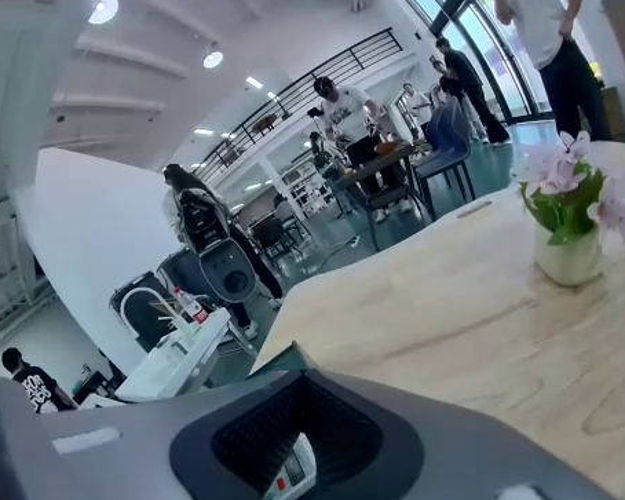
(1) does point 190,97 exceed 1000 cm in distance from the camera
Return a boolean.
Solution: False
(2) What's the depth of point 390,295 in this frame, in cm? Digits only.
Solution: 45
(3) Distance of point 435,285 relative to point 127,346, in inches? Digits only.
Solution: 88
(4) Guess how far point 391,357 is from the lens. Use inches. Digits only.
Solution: 12
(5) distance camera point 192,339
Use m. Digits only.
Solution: 0.82
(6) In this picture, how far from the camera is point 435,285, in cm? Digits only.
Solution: 39
